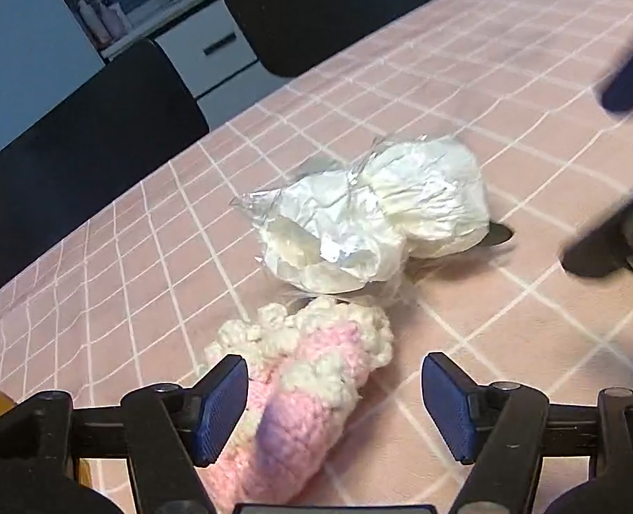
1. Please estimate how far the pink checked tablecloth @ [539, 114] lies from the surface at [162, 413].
306 mm.
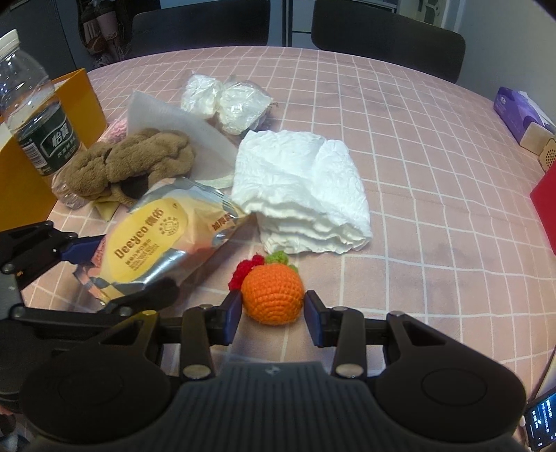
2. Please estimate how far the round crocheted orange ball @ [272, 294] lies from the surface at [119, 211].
201 mm.
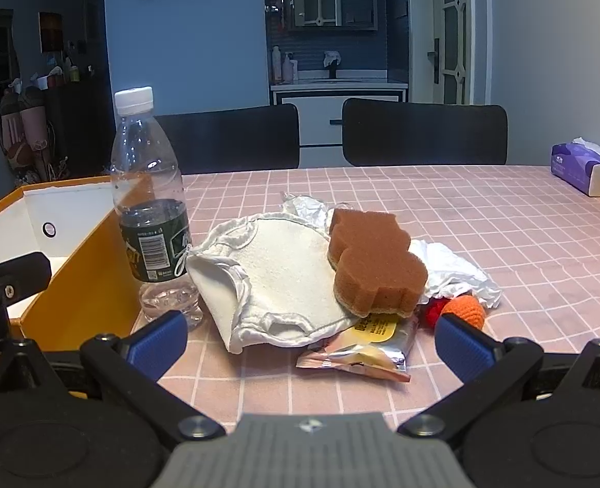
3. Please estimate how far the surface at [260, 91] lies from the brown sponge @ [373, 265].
1843 mm.
